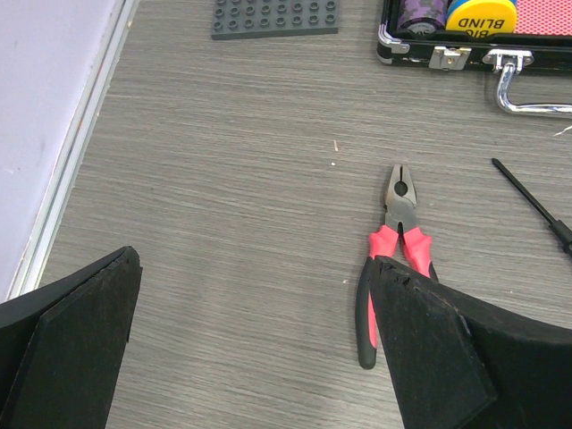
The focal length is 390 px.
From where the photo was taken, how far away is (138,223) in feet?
1.129

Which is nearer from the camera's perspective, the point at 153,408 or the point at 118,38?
the point at 153,408

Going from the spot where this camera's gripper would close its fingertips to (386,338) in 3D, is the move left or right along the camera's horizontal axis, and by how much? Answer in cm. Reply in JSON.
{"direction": "right", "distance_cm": 4.6}

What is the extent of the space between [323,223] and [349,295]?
62 mm

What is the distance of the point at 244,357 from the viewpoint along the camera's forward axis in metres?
0.301

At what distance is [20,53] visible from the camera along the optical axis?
13.98 inches

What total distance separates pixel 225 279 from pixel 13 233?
241 mm

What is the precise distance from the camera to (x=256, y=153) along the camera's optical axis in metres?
0.351

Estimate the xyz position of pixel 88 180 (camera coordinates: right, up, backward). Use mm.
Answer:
(-193, 33, -363)

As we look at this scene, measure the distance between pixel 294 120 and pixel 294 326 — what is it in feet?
0.598

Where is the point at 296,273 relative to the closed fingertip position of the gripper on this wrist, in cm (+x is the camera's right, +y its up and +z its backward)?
(2.1, -2.9, -16.7)

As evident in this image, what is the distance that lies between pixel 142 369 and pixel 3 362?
10.54 inches

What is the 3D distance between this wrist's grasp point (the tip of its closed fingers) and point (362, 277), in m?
0.167

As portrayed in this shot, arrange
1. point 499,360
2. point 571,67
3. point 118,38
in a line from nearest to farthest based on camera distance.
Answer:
point 499,360
point 571,67
point 118,38

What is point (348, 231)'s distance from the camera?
12.65 inches

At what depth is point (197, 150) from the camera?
359mm

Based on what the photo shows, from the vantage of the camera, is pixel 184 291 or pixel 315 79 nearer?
pixel 184 291

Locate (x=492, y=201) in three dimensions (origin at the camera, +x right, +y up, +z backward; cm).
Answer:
(16.3, 1.0, -31.6)

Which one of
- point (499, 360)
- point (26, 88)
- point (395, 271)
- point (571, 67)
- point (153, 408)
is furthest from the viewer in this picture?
point (26, 88)

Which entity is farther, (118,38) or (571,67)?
(118,38)

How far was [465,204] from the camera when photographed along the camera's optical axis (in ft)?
1.042

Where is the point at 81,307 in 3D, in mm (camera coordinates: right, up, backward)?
(-53, -24, -97)

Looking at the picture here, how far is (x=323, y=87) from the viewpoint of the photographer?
363 mm

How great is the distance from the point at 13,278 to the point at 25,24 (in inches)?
9.90

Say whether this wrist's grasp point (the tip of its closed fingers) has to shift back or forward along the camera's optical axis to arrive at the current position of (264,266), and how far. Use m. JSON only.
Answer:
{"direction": "forward", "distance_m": 0.171}

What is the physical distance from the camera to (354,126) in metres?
0.348

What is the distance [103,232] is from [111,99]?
0.143 meters
